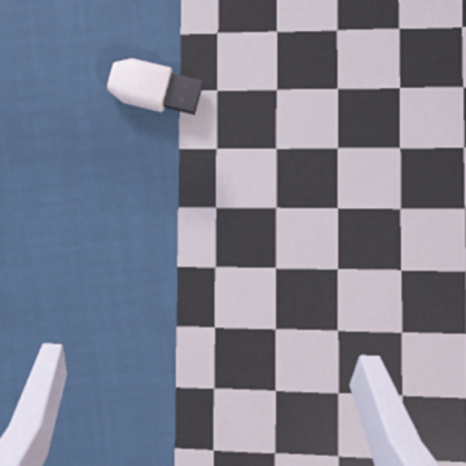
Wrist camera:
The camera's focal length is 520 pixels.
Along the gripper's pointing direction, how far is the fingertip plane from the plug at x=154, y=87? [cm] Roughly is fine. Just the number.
9
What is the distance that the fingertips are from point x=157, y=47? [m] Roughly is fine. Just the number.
0.12
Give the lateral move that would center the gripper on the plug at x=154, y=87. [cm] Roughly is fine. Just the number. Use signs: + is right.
-2
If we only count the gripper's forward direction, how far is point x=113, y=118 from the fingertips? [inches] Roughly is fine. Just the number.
4
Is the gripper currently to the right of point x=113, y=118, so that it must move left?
Yes
